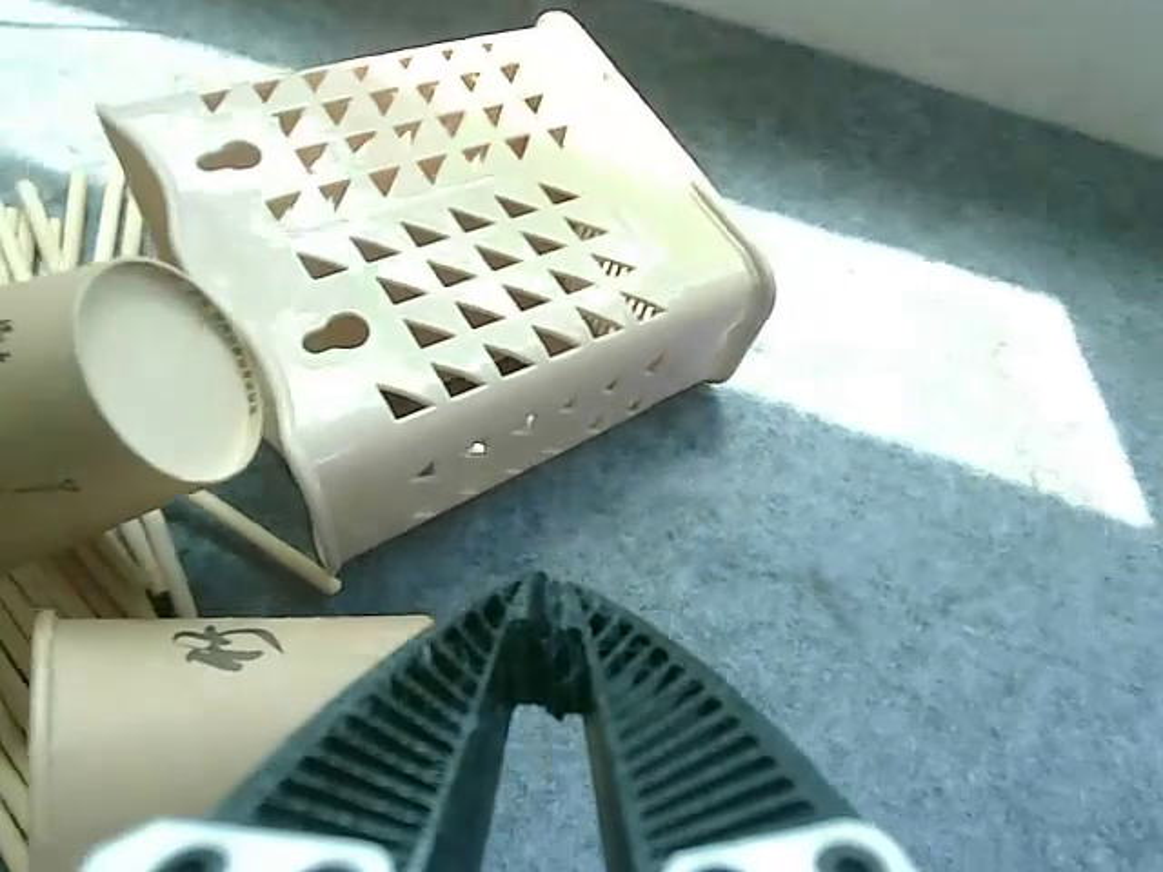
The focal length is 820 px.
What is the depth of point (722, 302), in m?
0.28
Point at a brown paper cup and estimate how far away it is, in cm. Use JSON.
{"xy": [155, 713], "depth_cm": 16.9}
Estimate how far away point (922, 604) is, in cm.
29.1
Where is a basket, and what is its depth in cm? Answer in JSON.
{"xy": [469, 258], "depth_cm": 25.4}
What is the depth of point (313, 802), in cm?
8.3
